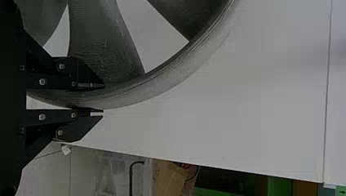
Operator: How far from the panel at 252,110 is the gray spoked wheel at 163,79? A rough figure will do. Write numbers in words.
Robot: thirty-one centimetres
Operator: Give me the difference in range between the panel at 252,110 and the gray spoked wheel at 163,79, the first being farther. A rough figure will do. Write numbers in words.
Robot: twenty-six centimetres
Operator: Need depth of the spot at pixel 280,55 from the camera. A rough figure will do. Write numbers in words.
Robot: thirty-six centimetres
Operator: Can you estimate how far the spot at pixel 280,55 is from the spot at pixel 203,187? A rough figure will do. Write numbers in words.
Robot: one hundred three centimetres
